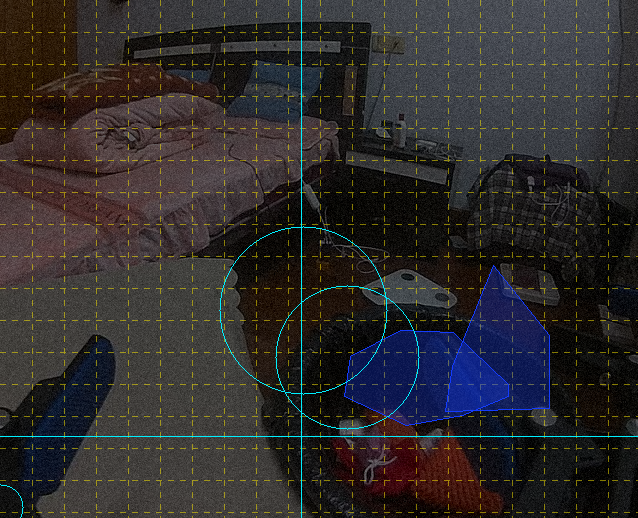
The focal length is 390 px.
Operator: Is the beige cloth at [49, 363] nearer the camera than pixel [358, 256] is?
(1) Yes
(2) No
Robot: 1
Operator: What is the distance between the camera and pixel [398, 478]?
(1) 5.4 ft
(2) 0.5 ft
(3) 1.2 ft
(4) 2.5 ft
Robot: 3
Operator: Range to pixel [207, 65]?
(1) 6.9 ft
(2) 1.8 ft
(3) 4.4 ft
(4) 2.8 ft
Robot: 1
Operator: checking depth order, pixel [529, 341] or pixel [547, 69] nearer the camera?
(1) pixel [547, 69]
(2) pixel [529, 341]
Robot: 2
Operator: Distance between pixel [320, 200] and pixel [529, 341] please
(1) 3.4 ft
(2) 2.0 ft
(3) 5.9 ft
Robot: 1
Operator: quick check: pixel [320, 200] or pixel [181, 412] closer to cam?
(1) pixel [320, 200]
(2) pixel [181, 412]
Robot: 2
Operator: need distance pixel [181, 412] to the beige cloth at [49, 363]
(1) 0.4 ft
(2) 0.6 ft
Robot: 2
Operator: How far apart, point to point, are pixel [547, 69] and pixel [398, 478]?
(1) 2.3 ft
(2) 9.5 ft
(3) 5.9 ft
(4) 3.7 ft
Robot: 3
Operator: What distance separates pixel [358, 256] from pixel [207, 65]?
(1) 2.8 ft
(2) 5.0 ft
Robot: 2
